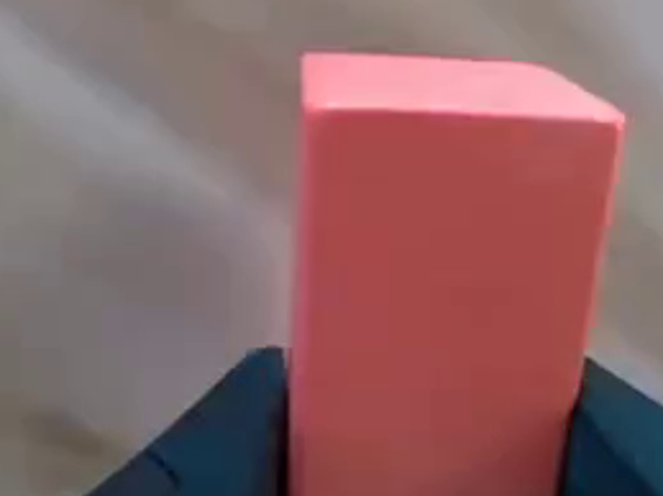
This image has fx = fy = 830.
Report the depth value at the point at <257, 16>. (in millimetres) 118 millimetres
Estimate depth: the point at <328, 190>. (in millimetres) 72 millimetres
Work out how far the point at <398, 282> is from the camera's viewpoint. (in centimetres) 7.5 centimetres
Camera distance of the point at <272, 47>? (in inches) 4.7 inches
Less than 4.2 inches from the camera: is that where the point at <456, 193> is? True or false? true
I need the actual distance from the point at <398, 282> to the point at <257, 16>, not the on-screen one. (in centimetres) 5.9 centimetres
